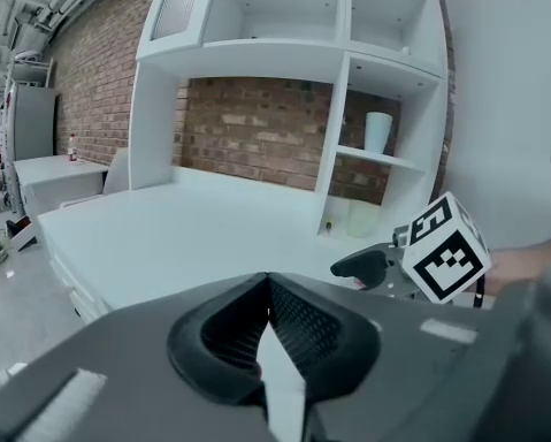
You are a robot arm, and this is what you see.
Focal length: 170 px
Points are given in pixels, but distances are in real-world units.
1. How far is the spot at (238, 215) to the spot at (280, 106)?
Somewhere around 49.2 cm.
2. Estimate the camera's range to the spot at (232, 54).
37.3 cm.
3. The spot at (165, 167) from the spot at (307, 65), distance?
Looks like 73.9 cm.
